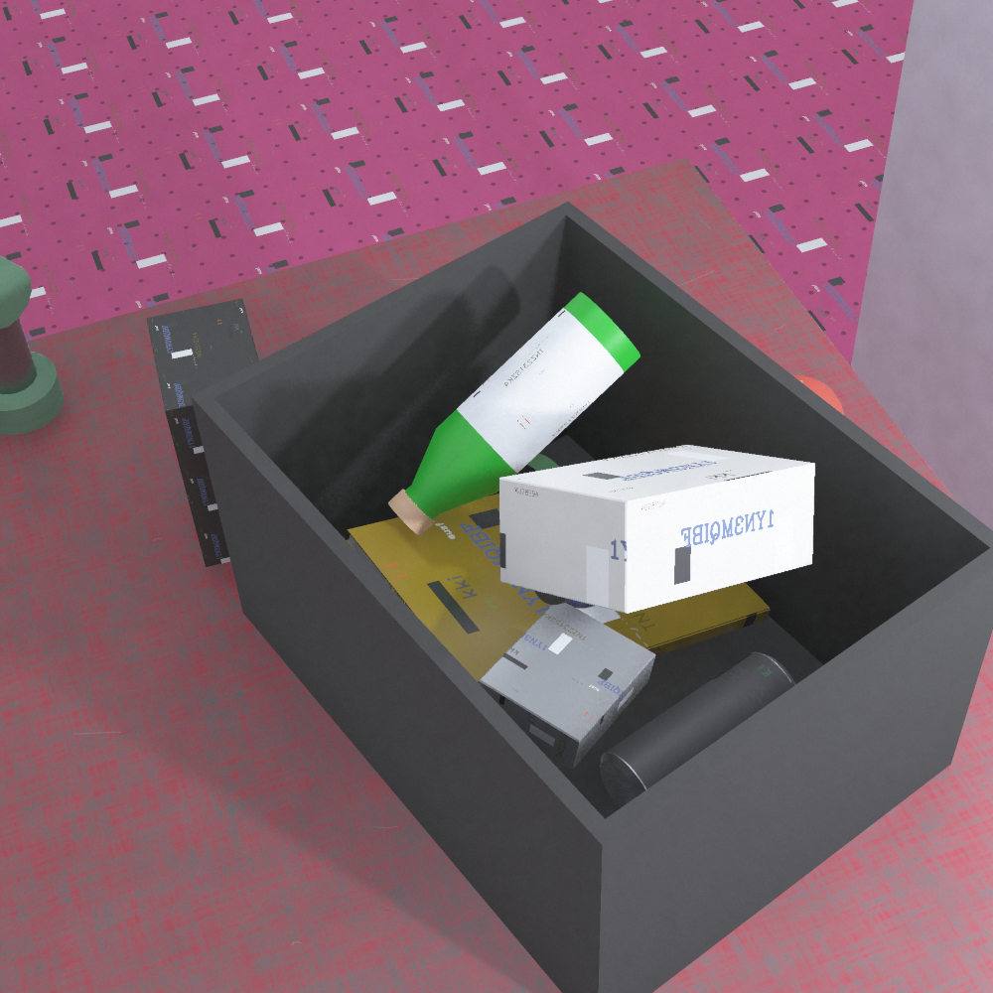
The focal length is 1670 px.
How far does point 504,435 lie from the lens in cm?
104.6

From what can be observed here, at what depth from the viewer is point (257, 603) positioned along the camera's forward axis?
3.781 ft

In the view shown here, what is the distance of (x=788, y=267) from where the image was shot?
7.954ft

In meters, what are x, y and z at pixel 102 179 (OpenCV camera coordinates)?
(-0.616, -0.497, 2.618)

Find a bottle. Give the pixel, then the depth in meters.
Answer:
(517, 411), 1.044 meters

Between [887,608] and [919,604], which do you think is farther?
[887,608]

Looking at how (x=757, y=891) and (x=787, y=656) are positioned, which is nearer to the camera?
(x=757, y=891)

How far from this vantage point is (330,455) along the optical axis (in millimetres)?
1139

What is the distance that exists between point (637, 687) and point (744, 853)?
11.3 cm

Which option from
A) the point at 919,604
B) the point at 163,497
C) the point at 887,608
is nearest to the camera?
the point at 919,604

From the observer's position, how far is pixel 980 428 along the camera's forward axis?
1640mm

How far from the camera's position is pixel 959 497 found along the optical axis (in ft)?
5.648

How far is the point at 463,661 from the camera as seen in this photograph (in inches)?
39.39

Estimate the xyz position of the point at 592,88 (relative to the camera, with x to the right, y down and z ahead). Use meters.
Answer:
(0.157, -0.666, 2.733)

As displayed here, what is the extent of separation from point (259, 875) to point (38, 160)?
6.118 ft

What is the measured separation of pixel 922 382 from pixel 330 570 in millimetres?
936

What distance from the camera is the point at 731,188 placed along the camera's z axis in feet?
8.366

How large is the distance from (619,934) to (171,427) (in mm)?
454
